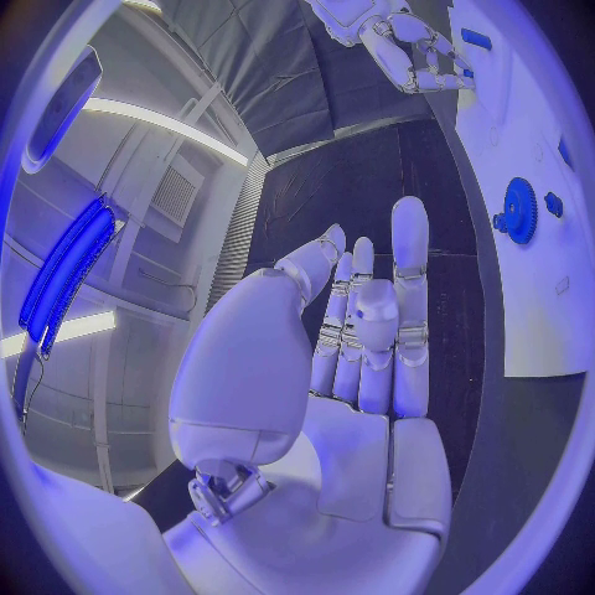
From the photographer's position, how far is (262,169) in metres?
1.353

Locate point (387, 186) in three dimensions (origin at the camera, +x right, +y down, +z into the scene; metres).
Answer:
(0.466, -0.480, 0.759)

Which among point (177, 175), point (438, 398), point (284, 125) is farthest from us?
point (177, 175)

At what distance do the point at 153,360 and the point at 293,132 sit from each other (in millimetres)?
2129

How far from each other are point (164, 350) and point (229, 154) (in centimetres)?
183.4

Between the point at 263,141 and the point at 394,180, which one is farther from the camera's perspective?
the point at 263,141

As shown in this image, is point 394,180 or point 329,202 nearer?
point 394,180

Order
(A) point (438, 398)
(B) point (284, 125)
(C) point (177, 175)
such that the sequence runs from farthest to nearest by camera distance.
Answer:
(C) point (177, 175) → (B) point (284, 125) → (A) point (438, 398)

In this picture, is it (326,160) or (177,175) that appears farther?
(177,175)

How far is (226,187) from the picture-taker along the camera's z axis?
67.14 inches

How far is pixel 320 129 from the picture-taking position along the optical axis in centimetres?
92.5

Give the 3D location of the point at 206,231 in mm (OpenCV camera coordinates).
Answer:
(-1107, -631, 1737)

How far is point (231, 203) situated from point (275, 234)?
2.797ft

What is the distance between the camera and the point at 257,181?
134.9 cm

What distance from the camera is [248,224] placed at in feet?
4.202

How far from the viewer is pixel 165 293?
1.496m

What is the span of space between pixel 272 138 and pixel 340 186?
62.2cm

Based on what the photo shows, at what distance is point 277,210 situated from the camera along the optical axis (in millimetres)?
1130

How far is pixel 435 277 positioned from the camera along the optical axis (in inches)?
24.54

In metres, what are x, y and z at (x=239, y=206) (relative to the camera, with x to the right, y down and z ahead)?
(-0.564, -0.684, 1.416)

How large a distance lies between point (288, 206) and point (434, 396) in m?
1.197

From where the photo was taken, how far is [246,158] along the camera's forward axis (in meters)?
1.552

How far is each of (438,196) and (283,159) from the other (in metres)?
1.152
